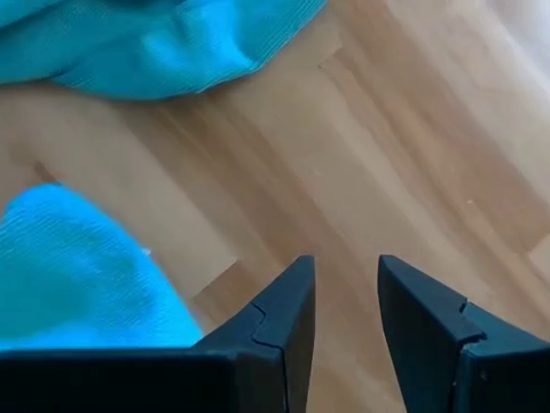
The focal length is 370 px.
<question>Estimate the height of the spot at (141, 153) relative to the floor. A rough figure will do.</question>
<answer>0 inches.</answer>
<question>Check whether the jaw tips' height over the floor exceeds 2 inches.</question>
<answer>Yep.</answer>
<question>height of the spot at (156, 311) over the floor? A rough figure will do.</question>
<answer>1 inch.</answer>
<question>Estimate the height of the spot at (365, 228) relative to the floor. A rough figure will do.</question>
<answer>0 inches.</answer>
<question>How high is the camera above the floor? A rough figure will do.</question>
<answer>8 inches.</answer>
